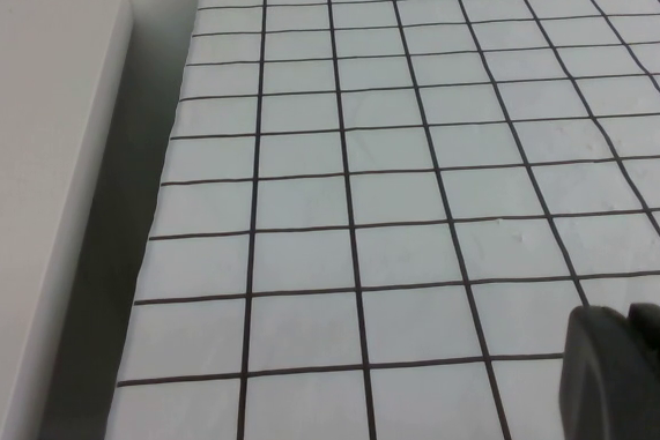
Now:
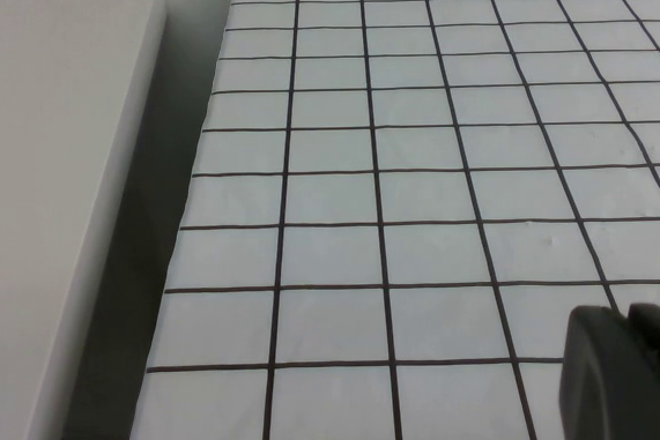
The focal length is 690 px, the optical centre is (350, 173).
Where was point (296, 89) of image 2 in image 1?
[265, 93]
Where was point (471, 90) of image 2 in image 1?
[439, 90]
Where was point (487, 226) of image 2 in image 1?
[458, 226]
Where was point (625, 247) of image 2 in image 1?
[595, 242]
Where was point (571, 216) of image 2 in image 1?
[541, 212]
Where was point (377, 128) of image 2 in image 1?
[347, 131]
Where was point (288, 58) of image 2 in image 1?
[256, 62]
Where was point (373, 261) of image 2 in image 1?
[345, 264]
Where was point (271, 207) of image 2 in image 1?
[241, 213]
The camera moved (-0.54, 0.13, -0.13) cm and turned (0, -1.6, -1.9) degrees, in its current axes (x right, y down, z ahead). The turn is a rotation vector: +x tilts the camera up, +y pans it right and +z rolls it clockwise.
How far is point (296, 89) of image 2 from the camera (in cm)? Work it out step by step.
In image 1: (265, 93)
Lens distortion: small
With the camera's turn undone = (265, 93) rotated by (0, 1.6, 1.9) degrees = (287, 91)
Shift in x = 287 - 296 = -9 px, too small to triangulate
Depth by eye ≈ 45.4 cm
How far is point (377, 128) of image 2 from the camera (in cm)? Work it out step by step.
In image 1: (347, 131)
Lens distortion: small
With the camera's turn undone = (347, 131) rotated by (0, 1.6, 1.9) degrees = (368, 131)
Shift in x = 368 - 377 = -9 px, too small to triangulate
Depth by eye ≈ 41.8 cm
